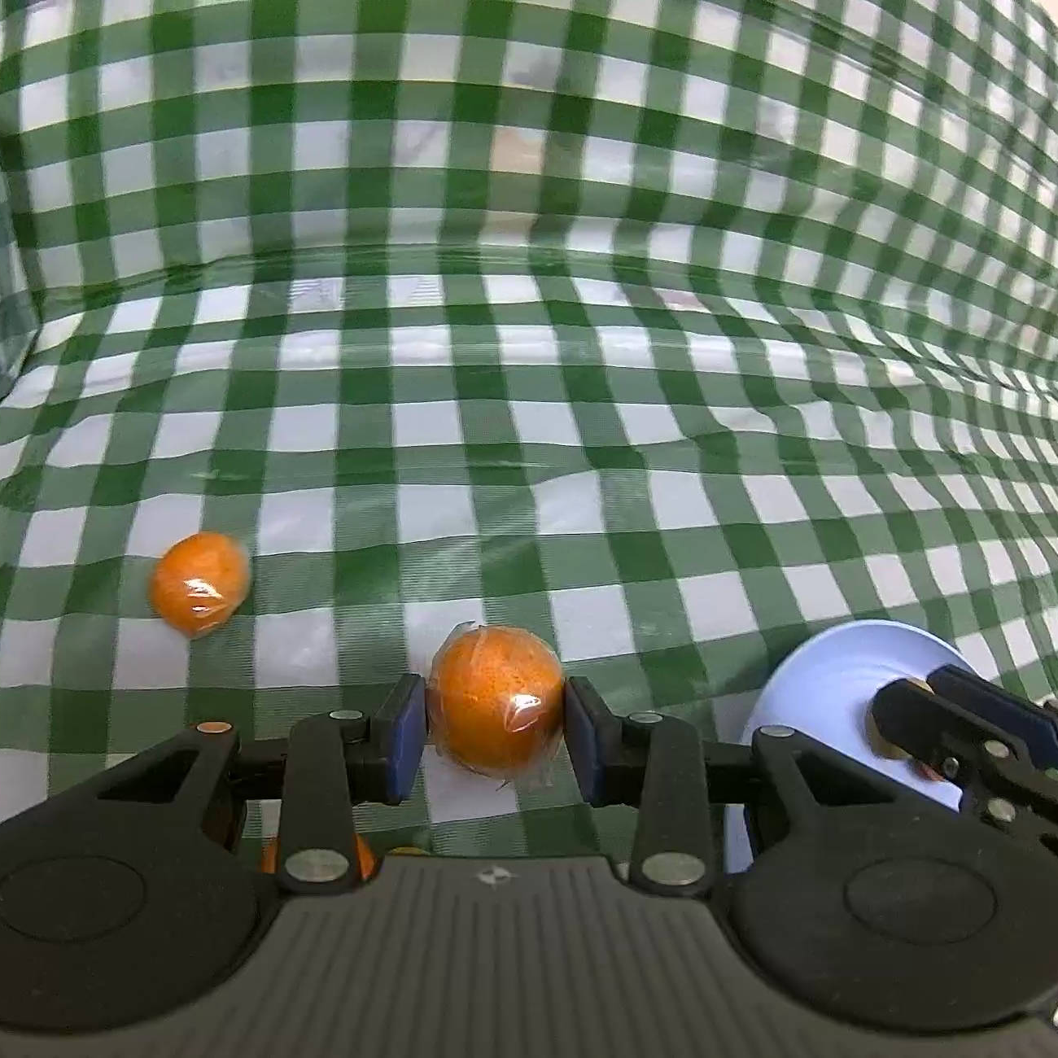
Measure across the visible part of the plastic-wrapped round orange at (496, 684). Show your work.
Physical size ≈ 3.6 cm
Edge pixels: (486, 776), (503, 625)
Apparent size = √((503 − 486)² + (776 − 625)²) = 152 px
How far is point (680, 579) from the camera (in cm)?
26.1
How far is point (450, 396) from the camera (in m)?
0.302
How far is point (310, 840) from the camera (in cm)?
6.3
